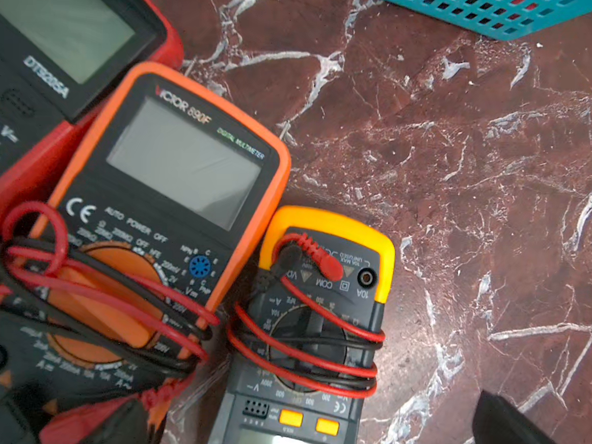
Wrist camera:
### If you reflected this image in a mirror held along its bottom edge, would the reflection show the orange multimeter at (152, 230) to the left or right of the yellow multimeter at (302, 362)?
Left.

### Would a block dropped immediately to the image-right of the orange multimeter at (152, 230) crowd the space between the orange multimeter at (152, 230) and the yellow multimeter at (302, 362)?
Yes.

